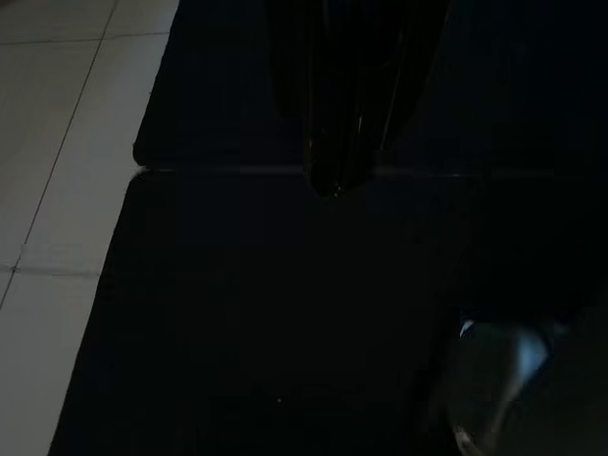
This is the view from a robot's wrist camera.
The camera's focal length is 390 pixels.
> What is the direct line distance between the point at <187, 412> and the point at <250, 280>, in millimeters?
About 212 millimetres, straight-line.
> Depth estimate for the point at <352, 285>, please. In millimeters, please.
Approximately 584 millimetres.
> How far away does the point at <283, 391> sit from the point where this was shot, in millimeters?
About 546 millimetres.
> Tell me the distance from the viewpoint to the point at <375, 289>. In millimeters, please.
575 millimetres, roughly.
